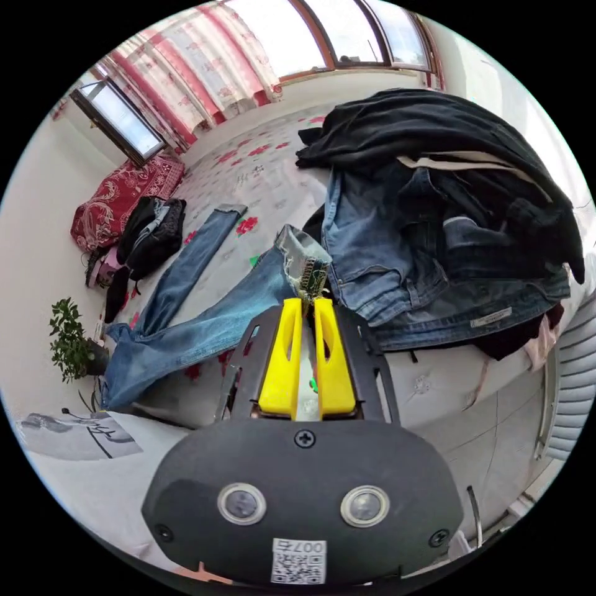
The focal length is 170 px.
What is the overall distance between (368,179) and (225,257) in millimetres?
581

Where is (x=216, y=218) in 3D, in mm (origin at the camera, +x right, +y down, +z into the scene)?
(-400, -421, 733)

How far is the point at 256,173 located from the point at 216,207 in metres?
0.306

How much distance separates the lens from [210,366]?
44.9 cm

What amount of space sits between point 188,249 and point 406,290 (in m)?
0.883

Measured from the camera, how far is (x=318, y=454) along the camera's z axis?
40mm

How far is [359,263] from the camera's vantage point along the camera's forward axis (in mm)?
387

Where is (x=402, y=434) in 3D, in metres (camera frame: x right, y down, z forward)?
(0.035, 0.043, 0.042)

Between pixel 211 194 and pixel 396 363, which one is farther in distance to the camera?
pixel 211 194

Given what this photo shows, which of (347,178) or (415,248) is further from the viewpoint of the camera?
(347,178)

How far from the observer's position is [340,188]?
0.503 m

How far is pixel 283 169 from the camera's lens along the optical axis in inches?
29.68

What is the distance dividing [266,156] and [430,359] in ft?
4.531

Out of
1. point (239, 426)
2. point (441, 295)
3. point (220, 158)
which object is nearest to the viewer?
point (239, 426)

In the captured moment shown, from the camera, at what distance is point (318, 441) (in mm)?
44

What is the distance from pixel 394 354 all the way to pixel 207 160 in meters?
2.441

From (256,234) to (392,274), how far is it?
485mm

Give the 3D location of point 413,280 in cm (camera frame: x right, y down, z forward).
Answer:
(25.1, -5.2, 32.9)

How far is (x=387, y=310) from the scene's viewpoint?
0.995ft

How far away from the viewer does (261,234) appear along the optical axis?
595 millimetres

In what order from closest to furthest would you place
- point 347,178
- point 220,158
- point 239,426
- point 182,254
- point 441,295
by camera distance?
point 239,426 → point 441,295 → point 347,178 → point 182,254 → point 220,158

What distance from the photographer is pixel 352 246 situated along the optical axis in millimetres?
391

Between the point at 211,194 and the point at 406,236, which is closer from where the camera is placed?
the point at 406,236
